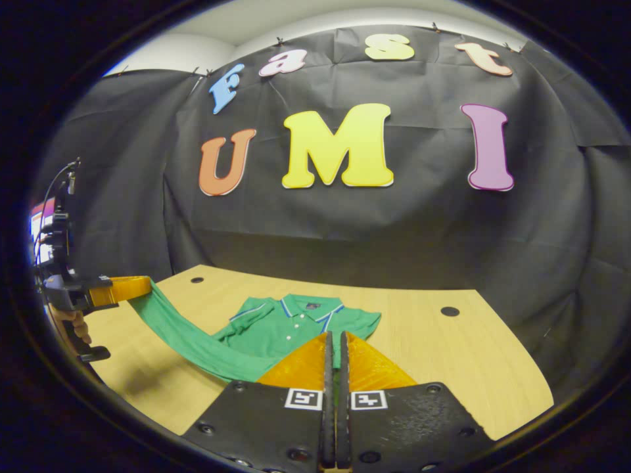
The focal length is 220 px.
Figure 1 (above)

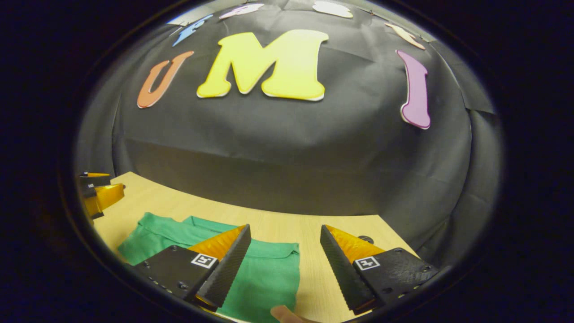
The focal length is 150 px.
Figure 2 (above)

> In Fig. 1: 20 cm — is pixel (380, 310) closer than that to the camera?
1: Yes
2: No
2
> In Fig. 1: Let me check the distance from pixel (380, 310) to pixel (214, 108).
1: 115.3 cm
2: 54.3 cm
1
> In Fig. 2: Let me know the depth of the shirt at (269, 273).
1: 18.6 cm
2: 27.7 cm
1
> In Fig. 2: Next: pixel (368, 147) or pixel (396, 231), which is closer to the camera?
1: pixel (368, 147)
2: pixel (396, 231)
1
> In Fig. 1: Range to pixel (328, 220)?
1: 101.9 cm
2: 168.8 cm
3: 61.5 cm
3
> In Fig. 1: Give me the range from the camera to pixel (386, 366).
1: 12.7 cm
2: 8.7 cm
2
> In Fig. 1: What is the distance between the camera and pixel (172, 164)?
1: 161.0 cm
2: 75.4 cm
2
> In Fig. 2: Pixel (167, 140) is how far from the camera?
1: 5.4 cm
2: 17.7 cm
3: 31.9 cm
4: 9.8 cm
3
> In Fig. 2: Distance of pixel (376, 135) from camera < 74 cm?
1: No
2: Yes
2
